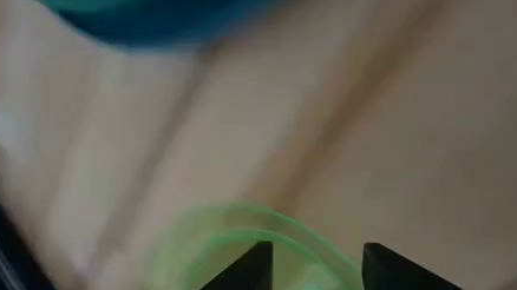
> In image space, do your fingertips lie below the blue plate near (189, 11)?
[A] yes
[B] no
A
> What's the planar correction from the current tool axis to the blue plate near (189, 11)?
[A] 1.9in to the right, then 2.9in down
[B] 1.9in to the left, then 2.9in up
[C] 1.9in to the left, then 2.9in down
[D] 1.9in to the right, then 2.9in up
B
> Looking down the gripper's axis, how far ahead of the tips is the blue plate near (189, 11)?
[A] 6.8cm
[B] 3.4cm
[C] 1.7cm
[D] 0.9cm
A
